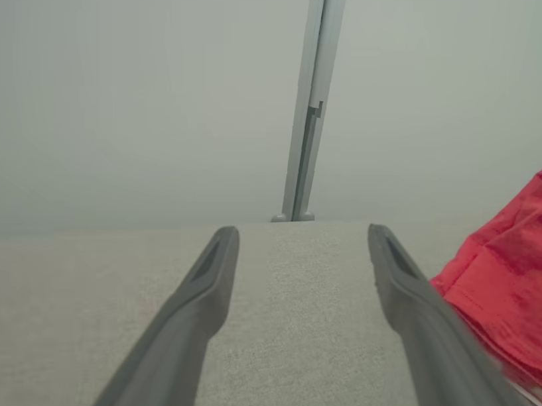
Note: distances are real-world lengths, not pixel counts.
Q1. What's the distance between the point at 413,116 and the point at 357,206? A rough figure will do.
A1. I get 26 cm.

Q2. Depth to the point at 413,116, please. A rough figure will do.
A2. That's 76 cm.

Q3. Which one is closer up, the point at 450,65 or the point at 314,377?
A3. The point at 314,377 is in front.

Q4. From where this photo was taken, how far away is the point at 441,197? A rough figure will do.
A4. Roughly 89 cm.

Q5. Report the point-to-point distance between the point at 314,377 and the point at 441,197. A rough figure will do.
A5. Looks like 83 cm.

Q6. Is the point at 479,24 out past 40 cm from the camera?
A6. Yes

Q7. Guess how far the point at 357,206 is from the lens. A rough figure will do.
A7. The depth is 82 cm.

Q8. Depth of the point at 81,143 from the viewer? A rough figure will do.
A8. It's about 58 cm away.

